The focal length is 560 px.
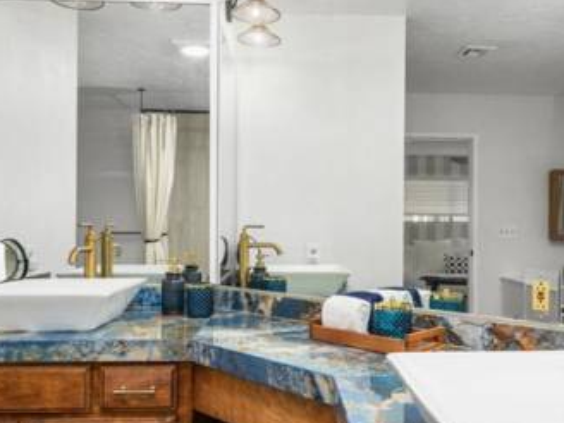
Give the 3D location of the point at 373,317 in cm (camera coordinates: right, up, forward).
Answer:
(27, -30, 156)

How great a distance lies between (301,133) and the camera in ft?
6.77

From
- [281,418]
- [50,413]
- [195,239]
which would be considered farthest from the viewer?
[195,239]

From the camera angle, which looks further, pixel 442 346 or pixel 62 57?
pixel 62 57

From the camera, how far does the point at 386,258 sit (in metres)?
1.79

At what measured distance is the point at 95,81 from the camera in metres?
2.37

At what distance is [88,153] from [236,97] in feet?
2.18

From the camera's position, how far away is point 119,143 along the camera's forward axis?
2.35m

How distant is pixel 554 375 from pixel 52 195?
2094mm

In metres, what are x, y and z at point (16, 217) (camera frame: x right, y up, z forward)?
(-1.08, -0.03, 2.38)

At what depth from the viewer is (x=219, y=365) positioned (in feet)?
5.08

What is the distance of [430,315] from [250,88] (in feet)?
3.70

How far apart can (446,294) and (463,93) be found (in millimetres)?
602

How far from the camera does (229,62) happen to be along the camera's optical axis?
7.50ft

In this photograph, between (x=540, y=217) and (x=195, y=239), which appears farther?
(x=195, y=239)

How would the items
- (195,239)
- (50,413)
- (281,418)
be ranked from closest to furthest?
(281,418)
(50,413)
(195,239)

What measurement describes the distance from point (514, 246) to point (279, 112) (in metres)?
1.01

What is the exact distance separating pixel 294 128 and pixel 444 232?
72 cm

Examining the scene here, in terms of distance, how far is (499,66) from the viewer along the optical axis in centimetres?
157

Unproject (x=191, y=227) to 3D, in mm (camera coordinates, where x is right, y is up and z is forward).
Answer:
(-359, -72, 2312)

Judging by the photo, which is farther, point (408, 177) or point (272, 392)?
point (408, 177)

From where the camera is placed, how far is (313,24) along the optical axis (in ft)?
6.62

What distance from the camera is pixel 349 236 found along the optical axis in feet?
6.28
